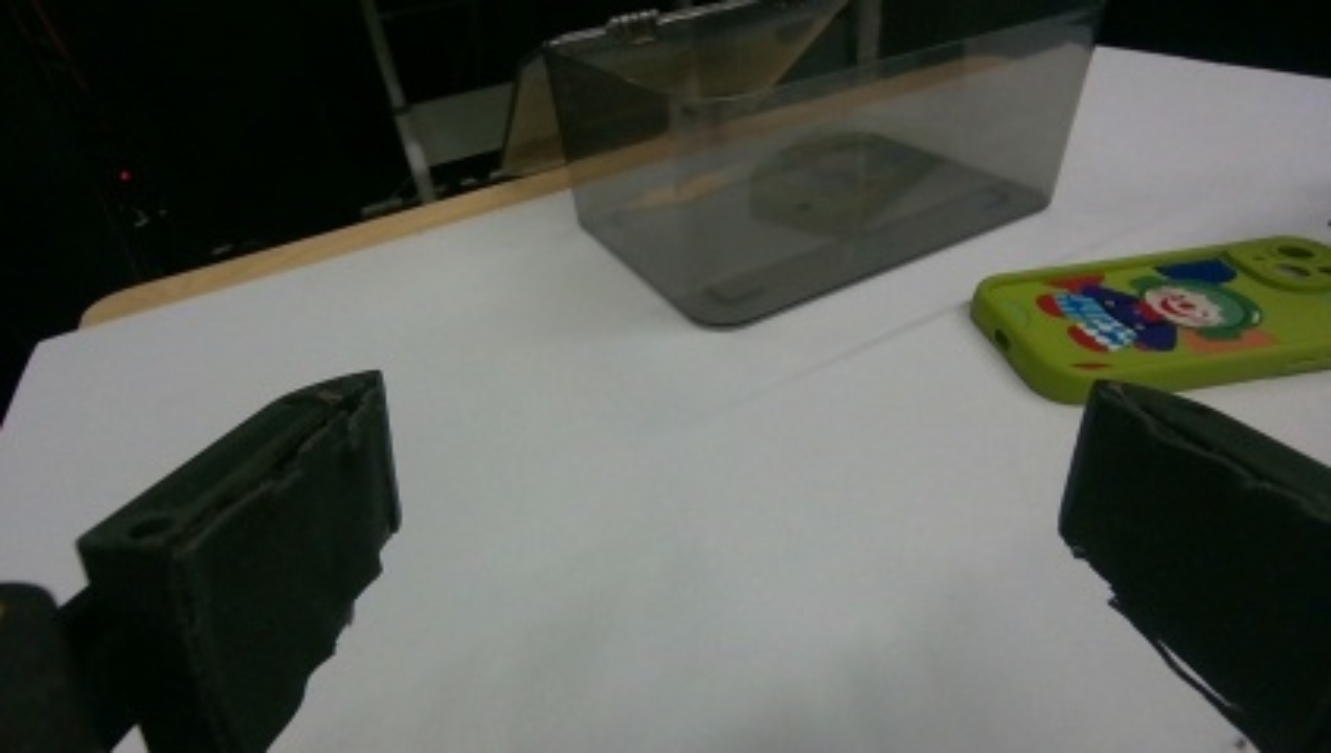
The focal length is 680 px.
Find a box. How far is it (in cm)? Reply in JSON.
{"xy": [811, 136], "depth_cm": 26.5}
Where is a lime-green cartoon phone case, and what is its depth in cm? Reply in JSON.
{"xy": [1181, 321], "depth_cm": 25.6}
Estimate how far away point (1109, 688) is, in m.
0.162
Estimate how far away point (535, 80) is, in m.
0.384
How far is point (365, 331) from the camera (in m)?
0.329
